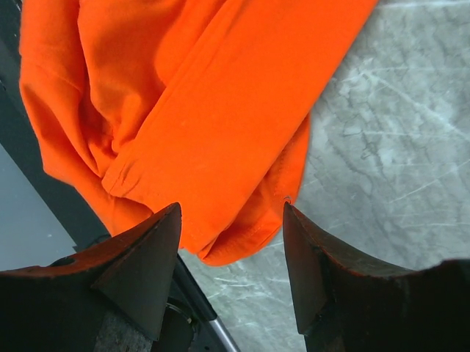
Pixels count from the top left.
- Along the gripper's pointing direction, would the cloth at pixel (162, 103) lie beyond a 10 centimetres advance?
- No
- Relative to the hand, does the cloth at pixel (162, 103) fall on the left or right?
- Left
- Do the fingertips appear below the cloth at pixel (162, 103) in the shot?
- Yes
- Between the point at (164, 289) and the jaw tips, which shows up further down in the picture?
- The point at (164, 289)
